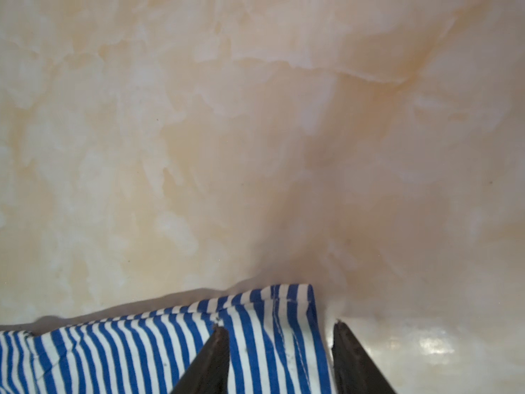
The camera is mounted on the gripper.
How far should the hand move laterally to line up with the cloth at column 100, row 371? Use a full sentence.
Answer:
Compared with the fingertips, the cloth sits off to the side by 0.10 metres left.
how far is the cloth in front of gripper along the direction its pointing
Use a full sentence.
Answer:
Along where the gripper points, the separation between its tips and the cloth is 0.02 metres.
